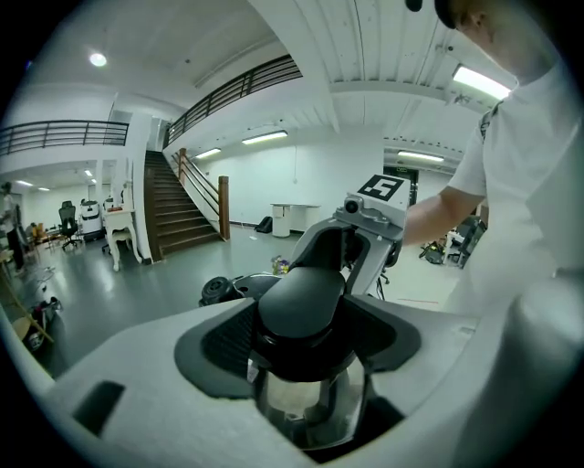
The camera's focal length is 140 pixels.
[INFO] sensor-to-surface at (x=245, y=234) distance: 3.16m
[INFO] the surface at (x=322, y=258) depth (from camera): 0.21m
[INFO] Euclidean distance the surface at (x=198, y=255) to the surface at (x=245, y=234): 1.35m
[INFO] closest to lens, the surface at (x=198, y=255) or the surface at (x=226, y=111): the surface at (x=198, y=255)
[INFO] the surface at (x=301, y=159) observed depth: 3.06m
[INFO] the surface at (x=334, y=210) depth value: 3.02m
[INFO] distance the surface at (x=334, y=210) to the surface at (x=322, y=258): 2.97m
